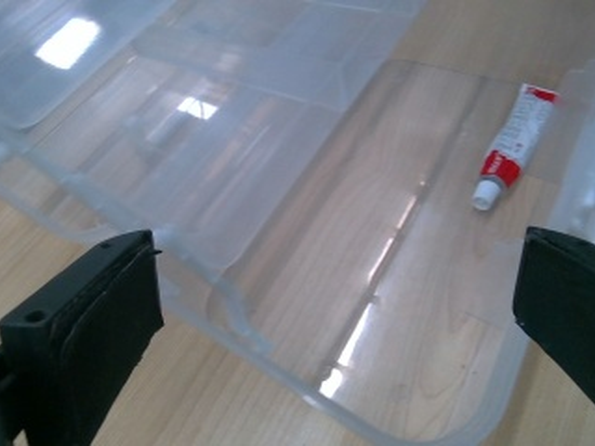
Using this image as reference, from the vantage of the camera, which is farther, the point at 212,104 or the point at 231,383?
the point at 212,104

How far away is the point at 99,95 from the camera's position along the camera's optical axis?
445 millimetres

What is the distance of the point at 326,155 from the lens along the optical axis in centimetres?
34.4

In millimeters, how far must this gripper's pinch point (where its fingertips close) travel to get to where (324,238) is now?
188

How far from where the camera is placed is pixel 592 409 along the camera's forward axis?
214 millimetres

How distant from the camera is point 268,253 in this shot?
0.302 m

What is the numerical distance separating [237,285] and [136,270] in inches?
8.48

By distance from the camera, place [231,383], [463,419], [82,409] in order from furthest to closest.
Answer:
[231,383]
[463,419]
[82,409]

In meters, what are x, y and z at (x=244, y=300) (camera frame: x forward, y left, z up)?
(0.286, 0.038, -0.055)

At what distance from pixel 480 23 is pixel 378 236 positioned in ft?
0.898

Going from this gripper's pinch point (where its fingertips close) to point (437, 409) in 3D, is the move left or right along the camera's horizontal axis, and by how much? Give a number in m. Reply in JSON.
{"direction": "right", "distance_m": 0.070}

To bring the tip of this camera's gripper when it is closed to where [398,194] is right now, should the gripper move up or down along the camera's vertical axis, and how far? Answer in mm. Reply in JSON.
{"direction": "up", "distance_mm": 28}

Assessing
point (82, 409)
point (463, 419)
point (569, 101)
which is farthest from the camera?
point (569, 101)

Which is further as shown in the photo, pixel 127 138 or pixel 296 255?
pixel 127 138

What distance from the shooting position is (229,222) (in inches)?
12.79

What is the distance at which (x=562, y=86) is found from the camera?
0.340 metres

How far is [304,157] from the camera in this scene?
1.140 feet

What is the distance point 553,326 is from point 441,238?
205 mm

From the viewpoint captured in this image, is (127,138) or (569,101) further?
(127,138)

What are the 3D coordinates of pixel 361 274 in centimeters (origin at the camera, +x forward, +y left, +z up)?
(28.0, -4.4, -3.5)

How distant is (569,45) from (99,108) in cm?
47.0

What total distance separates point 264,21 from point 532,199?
36.0 cm

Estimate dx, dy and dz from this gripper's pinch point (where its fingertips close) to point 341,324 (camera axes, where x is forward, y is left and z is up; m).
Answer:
(0.151, -0.019, -0.060)

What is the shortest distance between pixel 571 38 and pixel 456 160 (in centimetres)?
18.4

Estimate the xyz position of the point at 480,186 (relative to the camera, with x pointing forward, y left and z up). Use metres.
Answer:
(0.280, -0.127, 0.025)

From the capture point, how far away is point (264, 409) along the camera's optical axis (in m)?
0.243

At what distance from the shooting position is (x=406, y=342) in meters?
0.249
